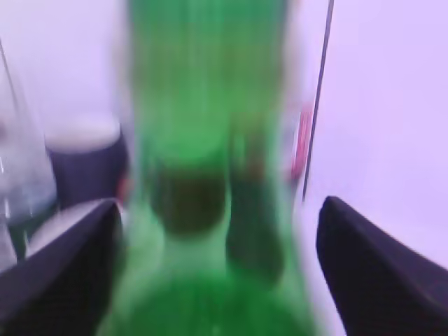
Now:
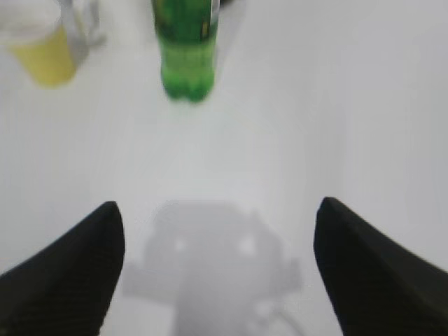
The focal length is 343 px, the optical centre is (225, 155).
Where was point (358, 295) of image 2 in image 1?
on the gripper
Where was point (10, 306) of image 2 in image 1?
on the gripper
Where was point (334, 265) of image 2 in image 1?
on the gripper
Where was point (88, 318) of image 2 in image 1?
on the gripper
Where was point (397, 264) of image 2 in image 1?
on the gripper
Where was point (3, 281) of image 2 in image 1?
on the gripper
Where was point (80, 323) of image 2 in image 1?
on the gripper
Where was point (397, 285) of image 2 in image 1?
on the gripper
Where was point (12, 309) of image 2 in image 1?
on the gripper
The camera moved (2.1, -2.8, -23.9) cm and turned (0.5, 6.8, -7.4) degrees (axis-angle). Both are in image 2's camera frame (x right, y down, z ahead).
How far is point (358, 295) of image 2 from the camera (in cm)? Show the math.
Same point in image 1: it moves with the camera, so can't triangulate
Depth ≈ 9.0 cm
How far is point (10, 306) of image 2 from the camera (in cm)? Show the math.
Same point in image 1: it moves with the camera, so can't triangulate
Depth ≈ 6.4 cm
